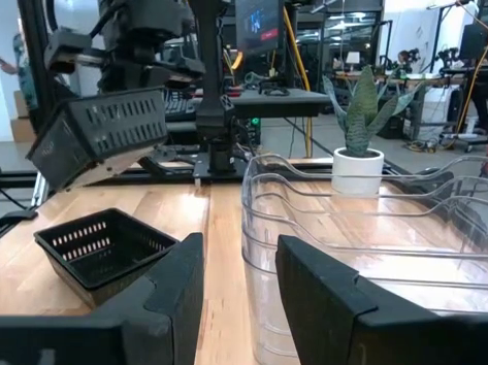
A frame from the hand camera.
[request] gripper pushed 20 cm where it points... still short of the black perforated basket seen at <103, 247>?
[reply] yes
[request] In the left-right direction, how far is the black perforated basket seen at <103, 247> from the fingers? Roughly is fine.
[reply] 16 cm to the left
